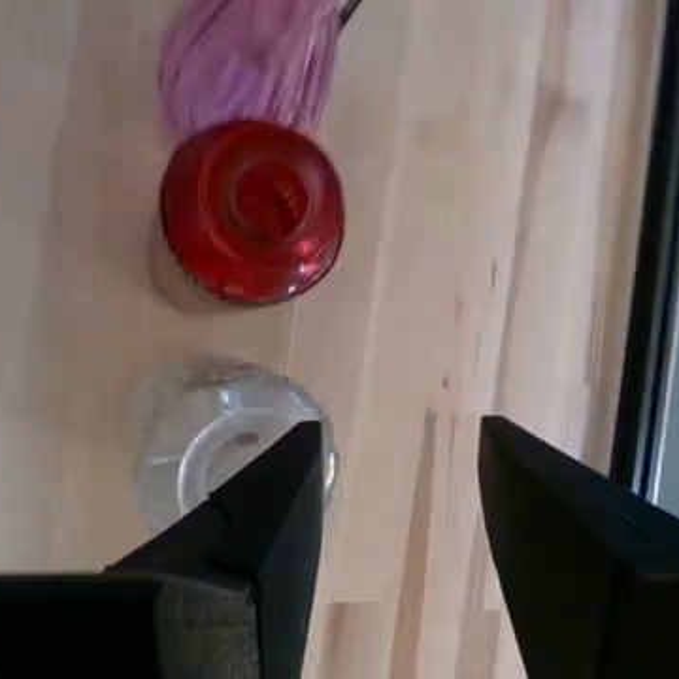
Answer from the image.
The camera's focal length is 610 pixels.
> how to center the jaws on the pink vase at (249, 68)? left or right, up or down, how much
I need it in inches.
left: 1.8, up: 2.8
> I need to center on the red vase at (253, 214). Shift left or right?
left
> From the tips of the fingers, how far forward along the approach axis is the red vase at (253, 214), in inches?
1.9
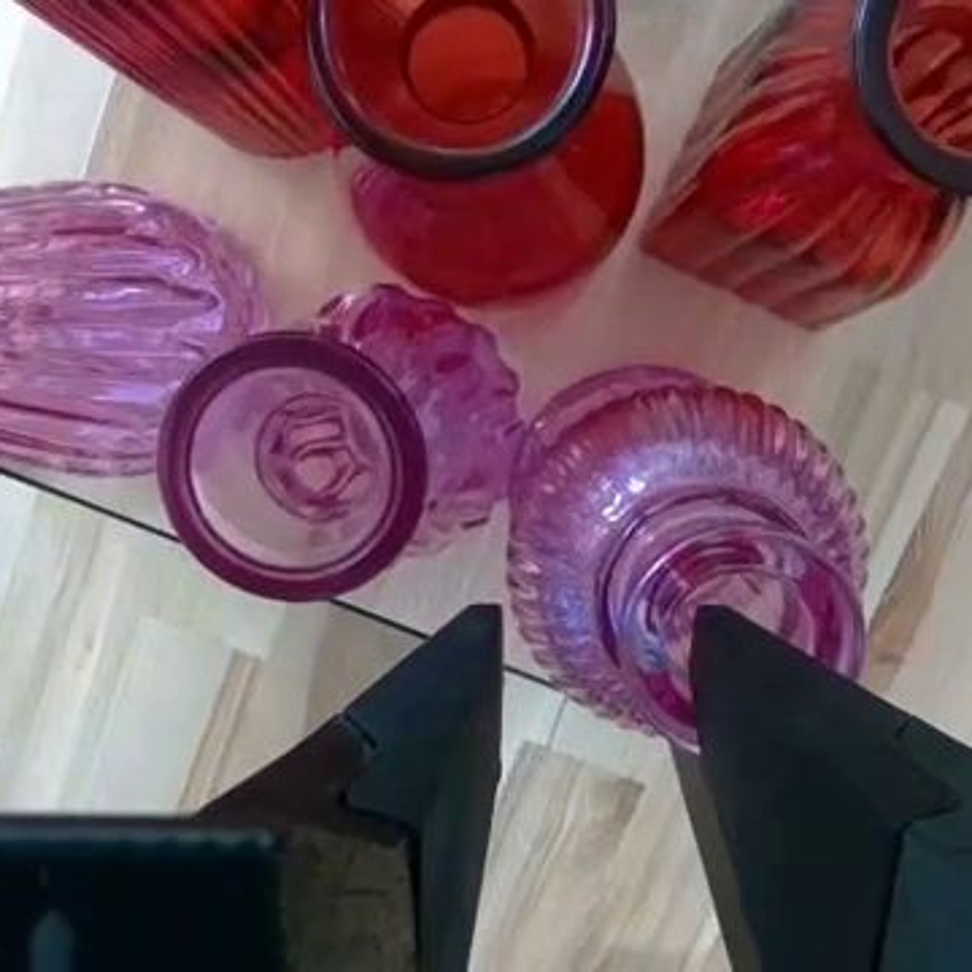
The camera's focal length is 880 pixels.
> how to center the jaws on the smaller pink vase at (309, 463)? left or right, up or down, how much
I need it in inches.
left: 1.6, up: 0.7
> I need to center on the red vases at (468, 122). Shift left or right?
left
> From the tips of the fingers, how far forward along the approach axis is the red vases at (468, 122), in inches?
1.5
